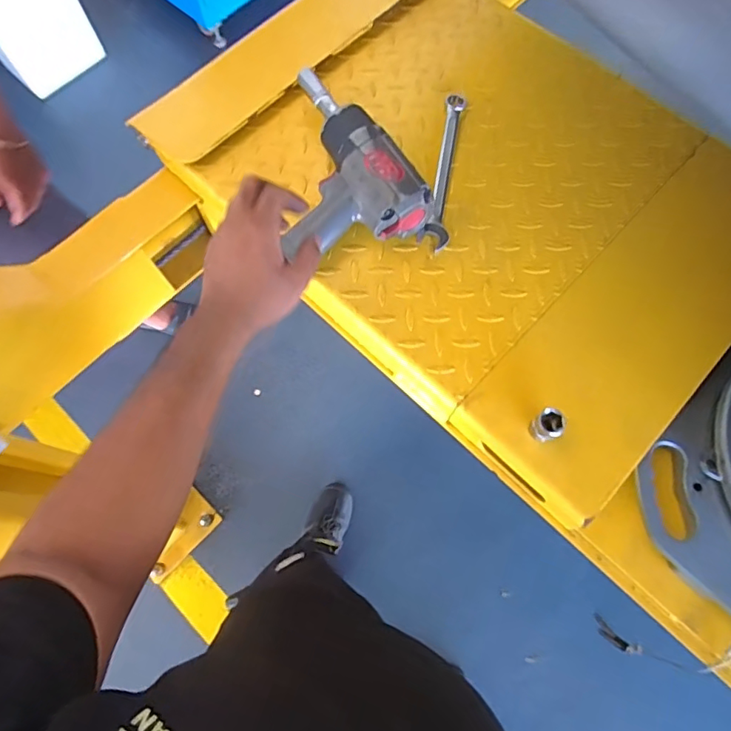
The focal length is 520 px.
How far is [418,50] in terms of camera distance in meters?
0.728

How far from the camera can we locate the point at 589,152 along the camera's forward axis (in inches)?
26.03

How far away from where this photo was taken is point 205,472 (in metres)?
1.477

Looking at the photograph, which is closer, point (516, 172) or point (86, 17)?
point (516, 172)

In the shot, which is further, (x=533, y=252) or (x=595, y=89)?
(x=595, y=89)

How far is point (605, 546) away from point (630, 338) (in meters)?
0.228

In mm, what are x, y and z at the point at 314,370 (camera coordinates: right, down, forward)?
(-154, 14, 1553)

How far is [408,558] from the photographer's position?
4.917 feet

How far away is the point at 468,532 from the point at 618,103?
44.13 inches

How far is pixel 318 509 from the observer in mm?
1375

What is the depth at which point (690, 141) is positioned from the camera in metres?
0.672

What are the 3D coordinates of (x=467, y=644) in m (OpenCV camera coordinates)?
(0.285, 0.781, 1.452)

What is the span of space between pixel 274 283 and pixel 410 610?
4.288ft

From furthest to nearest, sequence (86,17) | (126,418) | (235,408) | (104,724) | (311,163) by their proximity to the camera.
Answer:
1. (86,17)
2. (235,408)
3. (311,163)
4. (126,418)
5. (104,724)

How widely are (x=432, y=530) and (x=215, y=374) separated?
47.02 inches

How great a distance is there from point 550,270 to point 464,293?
0.108m

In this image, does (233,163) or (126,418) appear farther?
(233,163)

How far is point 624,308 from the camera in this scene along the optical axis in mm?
592

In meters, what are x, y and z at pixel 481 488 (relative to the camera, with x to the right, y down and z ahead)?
(0.323, 0.344, 1.444)

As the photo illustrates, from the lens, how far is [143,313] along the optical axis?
2.535ft

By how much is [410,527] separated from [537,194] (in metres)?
1.106

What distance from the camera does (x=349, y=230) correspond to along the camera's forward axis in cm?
62.1

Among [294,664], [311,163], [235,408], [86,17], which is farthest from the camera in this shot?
[86,17]
